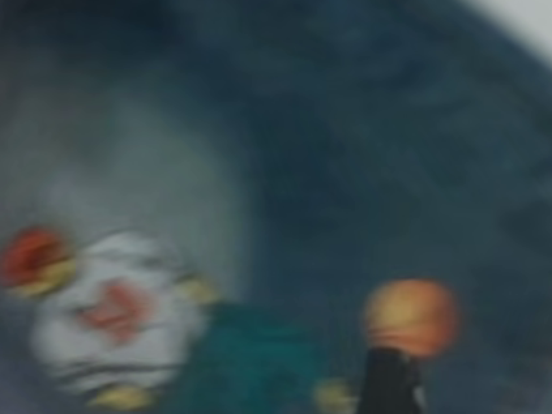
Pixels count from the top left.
- Find the real distance, not the image one, between the surface at column 349, row 170 and the surface at column 210, row 334. (Unit: mm)
- The surface at column 349, row 170 and the surface at column 210, row 334 sit about 82 millimeters from each other.
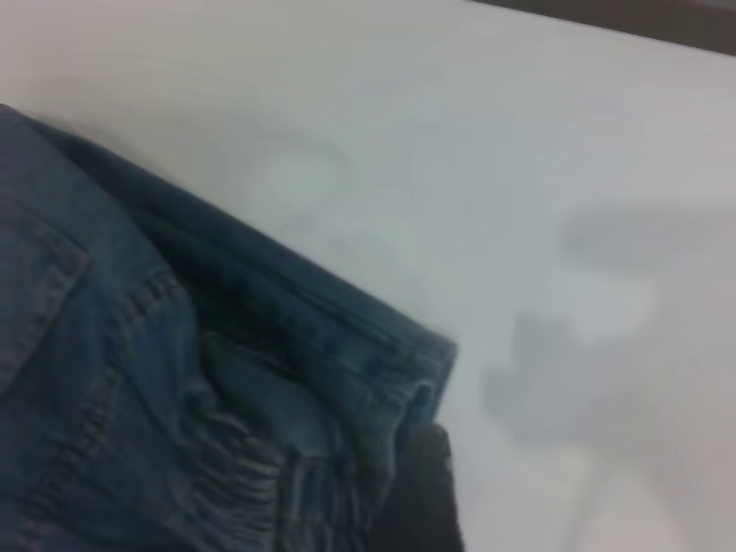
- Find the real distance, not the image one, between the surface at column 137, row 177 and the surface at column 677, row 146. (Unit: mm)
- The surface at column 137, row 177 and the surface at column 677, row 146 sit about 271 millimeters from each other.
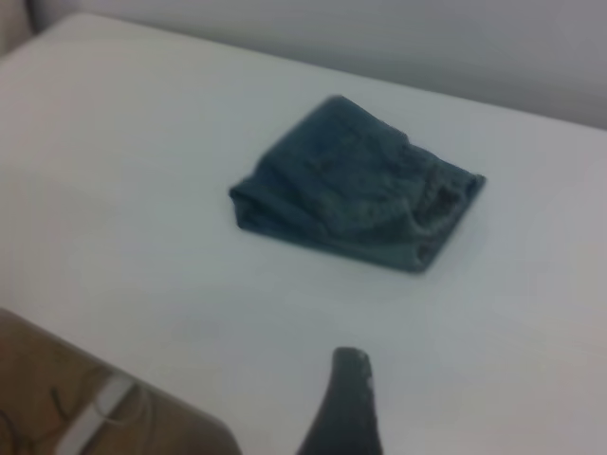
- Find the real distance, not the image one, between the surface at column 395, row 298 and the surface at column 359, row 52. (Unit: mm)
- The surface at column 395, row 298 and the surface at column 359, row 52 sit about 485 millimeters from each other.
